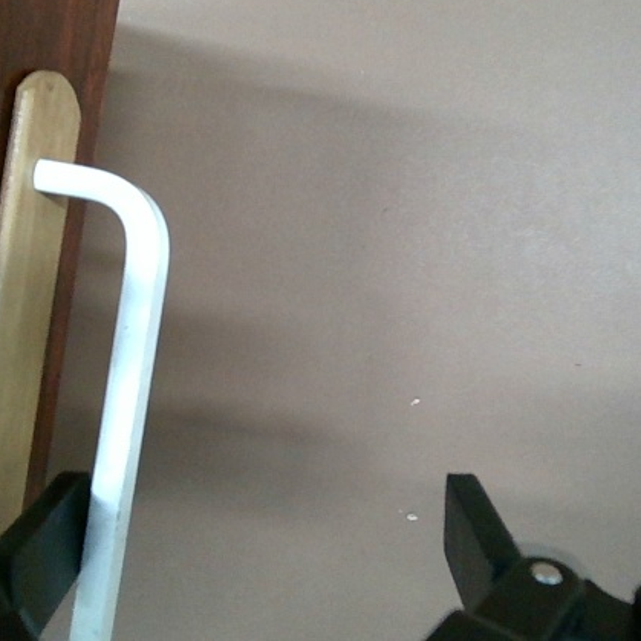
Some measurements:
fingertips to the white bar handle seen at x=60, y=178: 102 mm
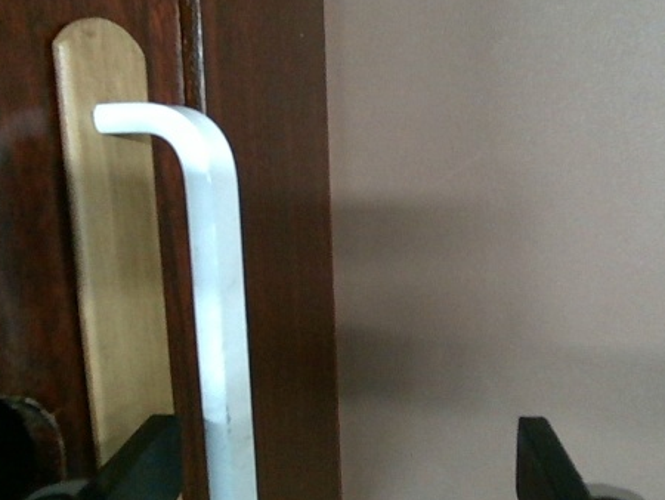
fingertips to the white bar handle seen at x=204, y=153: 91 mm
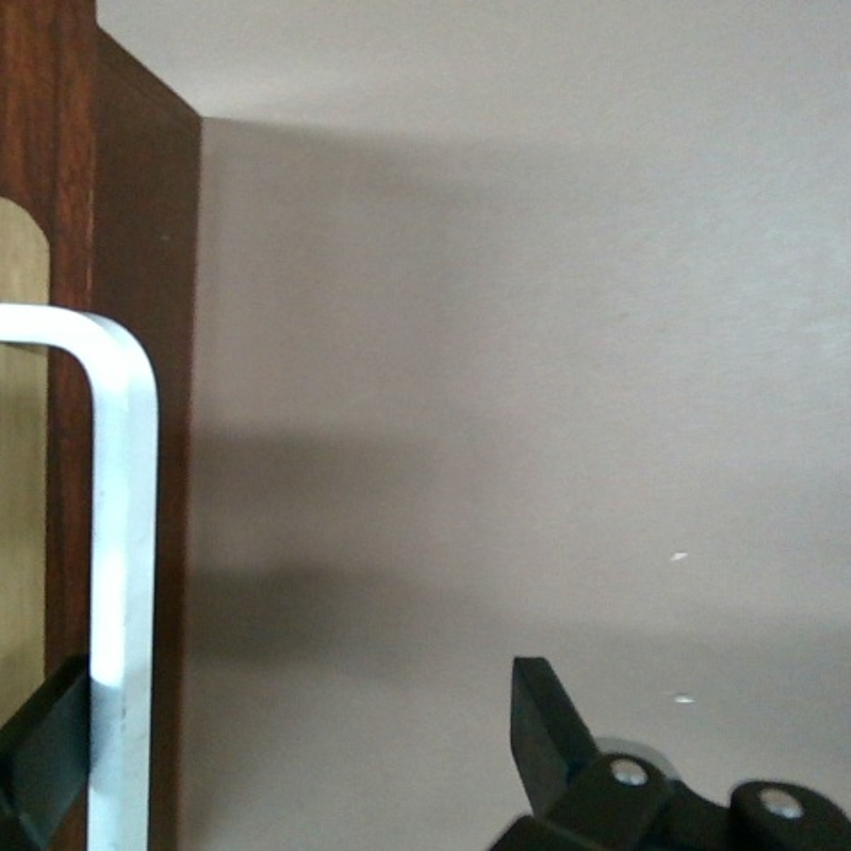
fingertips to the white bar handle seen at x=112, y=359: 90 mm
